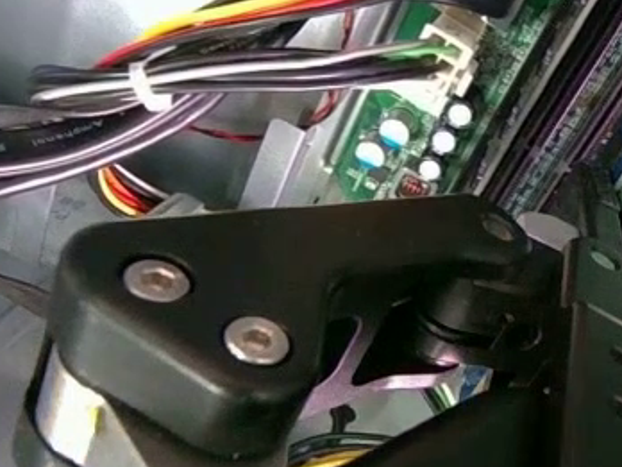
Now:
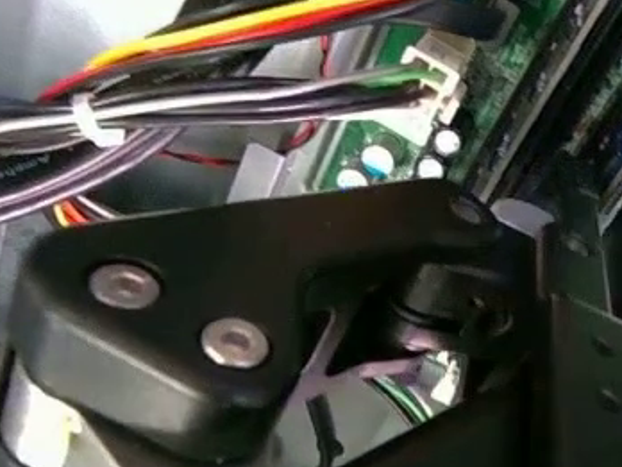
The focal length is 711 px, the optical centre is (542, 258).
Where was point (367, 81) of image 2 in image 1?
[389, 54]
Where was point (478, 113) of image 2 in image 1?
[487, 89]
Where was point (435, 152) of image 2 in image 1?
[447, 125]
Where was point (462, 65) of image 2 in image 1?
[474, 42]
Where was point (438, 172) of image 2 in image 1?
[451, 144]
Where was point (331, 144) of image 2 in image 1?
[351, 115]
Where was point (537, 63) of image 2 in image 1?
[542, 41]
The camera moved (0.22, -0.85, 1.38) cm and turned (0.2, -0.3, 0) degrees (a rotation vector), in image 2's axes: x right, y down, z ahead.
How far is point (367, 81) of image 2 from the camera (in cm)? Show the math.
Match in image 1: (389, 54)
Lens distortion: small
Without the rotation = (389, 54) rotated by (-0.2, 0.3, 0) degrees = (393, 57)
Disparity in x = 393 − 367 = 26 px
Pixels from centre = 393 − 542 = -149 px
Depth = (focal length × move right − pixels from centre × move ahead) ÷ disparity = (711 × 0.22 − (-149) × 1.38) ÷ 26 = (156.42 − (-205.62)) ÷ 26 = 362.04 ÷ 26 = 13.9 cm
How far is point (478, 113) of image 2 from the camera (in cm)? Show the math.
Match in image 1: (487, 89)
Lens distortion: small
Without the rotation = (487, 89) rotated by (-0.2, 0.3, 0) degrees = (491, 92)
Disparity in y = 92 − 113 = -21 px
Pixels from centre = 92 − 258 = -166 px
Depth = (focal length × move down − pixels from centre × move ahead) ÷ disparity = (711 × (-0.85) − (-166) × 1.38) ÷ (-21) = (-604.35 − (-229.08)) ÷ (-21) = -375.27 ÷ (-21) = 17.9 cm
